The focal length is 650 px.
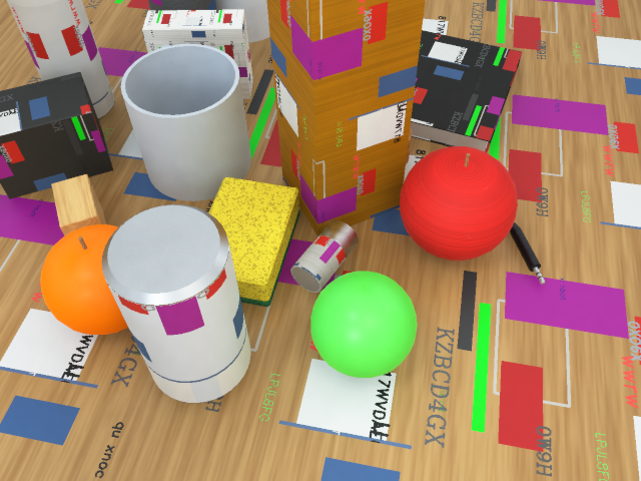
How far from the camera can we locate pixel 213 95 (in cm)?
53.8

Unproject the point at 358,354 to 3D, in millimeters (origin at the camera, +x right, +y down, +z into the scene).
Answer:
(22, 66, 377)

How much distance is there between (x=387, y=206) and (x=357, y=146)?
80mm

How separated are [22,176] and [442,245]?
0.331 metres

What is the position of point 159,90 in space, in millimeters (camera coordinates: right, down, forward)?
(-130, -121, 524)

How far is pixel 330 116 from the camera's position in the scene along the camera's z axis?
0.404 m

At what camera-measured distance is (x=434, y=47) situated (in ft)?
2.009

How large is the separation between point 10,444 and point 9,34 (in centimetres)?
45.3

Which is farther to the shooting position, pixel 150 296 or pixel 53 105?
pixel 53 105

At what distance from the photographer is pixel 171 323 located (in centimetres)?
33.1

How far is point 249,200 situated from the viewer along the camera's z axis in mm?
478

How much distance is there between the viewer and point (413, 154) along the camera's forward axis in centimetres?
54.8

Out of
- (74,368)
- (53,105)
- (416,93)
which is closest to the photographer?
(74,368)

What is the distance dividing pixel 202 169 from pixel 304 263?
0.116m

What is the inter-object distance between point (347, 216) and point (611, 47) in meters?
0.350

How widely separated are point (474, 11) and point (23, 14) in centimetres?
43.7

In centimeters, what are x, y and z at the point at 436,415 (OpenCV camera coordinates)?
(7.2, 10.9, 40.3)

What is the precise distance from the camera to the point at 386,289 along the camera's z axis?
386 millimetres

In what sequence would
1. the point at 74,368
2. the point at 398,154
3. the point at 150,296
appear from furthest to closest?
the point at 398,154, the point at 74,368, the point at 150,296

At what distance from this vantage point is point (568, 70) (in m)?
0.615

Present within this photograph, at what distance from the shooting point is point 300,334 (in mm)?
441

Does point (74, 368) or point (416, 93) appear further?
point (416, 93)

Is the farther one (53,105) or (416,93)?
(416,93)
